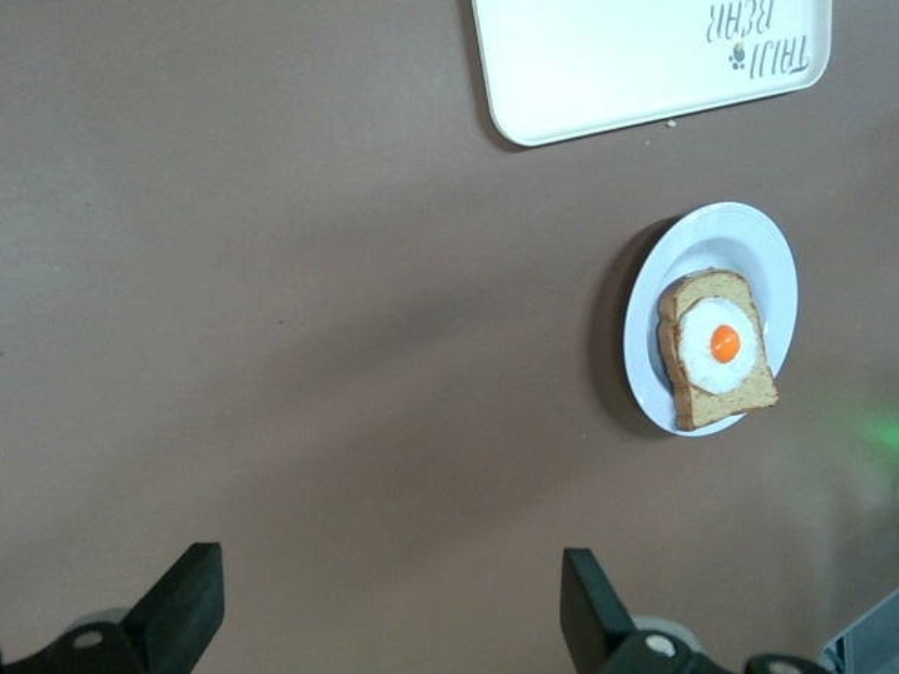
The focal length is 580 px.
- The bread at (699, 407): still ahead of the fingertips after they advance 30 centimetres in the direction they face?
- yep
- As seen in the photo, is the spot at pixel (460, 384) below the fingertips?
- nope
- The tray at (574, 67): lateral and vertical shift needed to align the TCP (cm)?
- right 12.7 centimetres and up 27.3 centimetres
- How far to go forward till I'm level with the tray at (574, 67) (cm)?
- about 32.1 centimetres
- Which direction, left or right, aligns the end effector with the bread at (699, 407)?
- right
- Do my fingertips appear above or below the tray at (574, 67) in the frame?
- below
